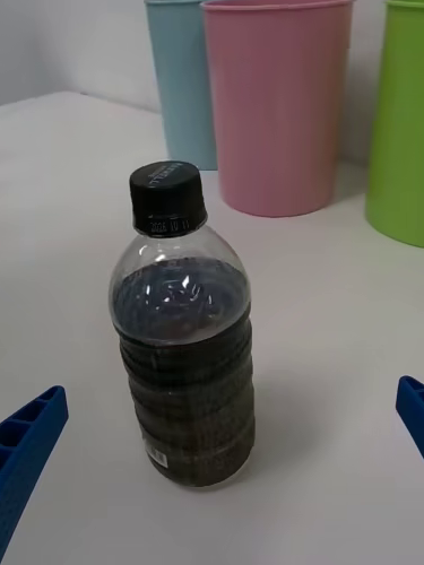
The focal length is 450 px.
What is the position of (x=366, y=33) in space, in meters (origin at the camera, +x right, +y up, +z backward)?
(0.199, 0.321, -0.549)

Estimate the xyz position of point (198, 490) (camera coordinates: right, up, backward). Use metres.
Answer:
(-0.008, -0.122, -0.263)

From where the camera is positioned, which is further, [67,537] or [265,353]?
[265,353]

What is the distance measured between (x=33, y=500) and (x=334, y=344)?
0.233 meters

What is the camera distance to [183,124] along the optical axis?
2.067 feet

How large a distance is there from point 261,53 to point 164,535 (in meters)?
0.408

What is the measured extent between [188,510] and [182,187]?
18.4 centimetres

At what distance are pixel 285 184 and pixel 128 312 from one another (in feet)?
1.155

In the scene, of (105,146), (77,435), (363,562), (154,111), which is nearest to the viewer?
(363,562)

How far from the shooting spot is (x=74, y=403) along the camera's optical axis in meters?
0.322

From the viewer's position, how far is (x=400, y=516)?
241 mm

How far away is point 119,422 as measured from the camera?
12.07 inches

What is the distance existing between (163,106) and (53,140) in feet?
0.905

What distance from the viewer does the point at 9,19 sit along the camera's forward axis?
1191mm

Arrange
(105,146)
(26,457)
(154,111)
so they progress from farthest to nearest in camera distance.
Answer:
(154,111) > (105,146) > (26,457)

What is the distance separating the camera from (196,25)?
0.540 meters

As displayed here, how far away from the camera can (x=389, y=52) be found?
398mm

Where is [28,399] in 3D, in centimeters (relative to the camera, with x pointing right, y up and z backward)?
(-13.2, -8.5, -32.8)

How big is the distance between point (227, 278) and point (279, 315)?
0.191 m

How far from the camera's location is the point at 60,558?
0.784 feet

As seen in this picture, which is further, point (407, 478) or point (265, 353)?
point (265, 353)

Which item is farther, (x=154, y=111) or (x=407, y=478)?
(x=154, y=111)

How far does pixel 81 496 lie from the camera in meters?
0.266
